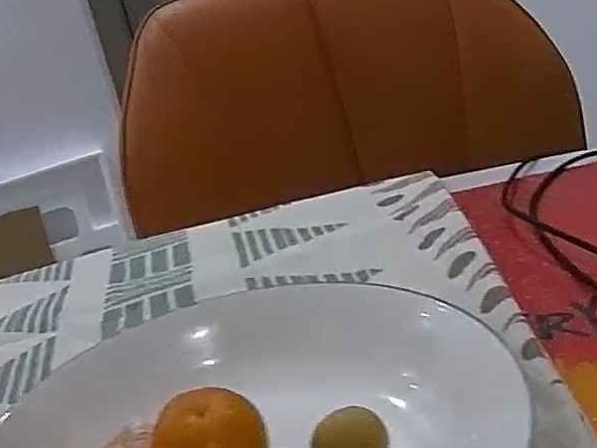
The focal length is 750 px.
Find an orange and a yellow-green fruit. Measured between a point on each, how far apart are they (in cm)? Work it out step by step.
Orange: at (210, 444), depth ≈ 25.6 cm
Yellow-green fruit: at (350, 430), depth ≈ 25.3 cm
Gap across the image ≈ 4.8 cm
Depth gap = 25.6 − 25.3 = 0.3 cm
Distance = √(gap across the image² + depth gap²) = √(4.8² + 0.3²) = 4.8 cm
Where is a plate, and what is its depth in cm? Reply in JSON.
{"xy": [311, 348], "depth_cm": 31.2}
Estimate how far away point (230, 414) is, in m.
0.26
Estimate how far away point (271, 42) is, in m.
0.73
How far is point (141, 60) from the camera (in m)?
0.71
